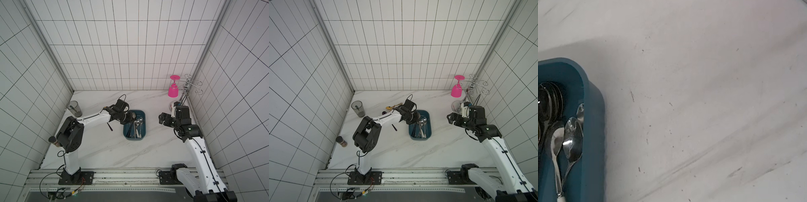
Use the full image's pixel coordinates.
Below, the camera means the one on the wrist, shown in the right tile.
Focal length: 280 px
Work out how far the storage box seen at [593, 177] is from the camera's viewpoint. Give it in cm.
29.3 centimetres
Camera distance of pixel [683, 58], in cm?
34.8 centimetres
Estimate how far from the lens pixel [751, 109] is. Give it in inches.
12.2 inches
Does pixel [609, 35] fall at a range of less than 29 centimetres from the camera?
no
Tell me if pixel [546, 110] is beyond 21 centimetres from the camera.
yes
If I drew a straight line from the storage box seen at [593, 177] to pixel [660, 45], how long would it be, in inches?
6.8 inches
